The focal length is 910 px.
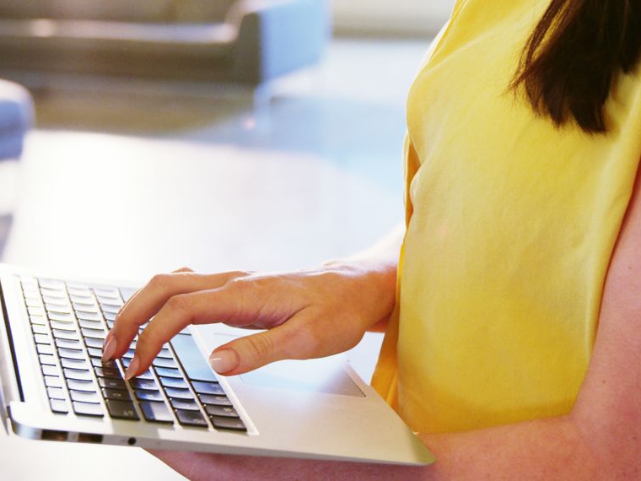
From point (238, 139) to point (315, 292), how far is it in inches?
160

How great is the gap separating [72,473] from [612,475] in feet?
5.34

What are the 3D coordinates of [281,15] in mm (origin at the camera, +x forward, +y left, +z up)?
(5344, 230, 1320)

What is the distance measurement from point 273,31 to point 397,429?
4862 mm

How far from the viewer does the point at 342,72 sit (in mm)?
6671

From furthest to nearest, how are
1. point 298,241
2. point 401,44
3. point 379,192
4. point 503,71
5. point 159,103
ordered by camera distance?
point 401,44
point 159,103
point 379,192
point 298,241
point 503,71

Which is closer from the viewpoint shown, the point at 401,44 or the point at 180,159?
the point at 180,159

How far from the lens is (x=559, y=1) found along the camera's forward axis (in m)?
0.61

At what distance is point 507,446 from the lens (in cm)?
57

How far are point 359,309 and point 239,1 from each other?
549 cm

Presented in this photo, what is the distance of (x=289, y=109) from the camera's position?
544 centimetres

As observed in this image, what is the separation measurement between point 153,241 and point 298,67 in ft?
8.89

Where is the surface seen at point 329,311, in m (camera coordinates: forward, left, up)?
(0.72, -0.01, -0.06)

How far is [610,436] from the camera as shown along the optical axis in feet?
1.73

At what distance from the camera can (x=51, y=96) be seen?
570cm

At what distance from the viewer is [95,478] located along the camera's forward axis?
1.94 m

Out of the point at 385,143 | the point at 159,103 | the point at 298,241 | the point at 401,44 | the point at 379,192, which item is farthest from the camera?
the point at 401,44

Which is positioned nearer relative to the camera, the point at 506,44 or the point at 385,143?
the point at 506,44

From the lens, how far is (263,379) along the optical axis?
27.0 inches

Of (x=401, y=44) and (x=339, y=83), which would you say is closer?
(x=339, y=83)

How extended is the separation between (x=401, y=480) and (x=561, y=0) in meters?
0.33

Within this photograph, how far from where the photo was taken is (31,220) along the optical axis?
3464mm

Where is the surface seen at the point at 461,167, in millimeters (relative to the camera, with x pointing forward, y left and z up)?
(640, -99, 51)
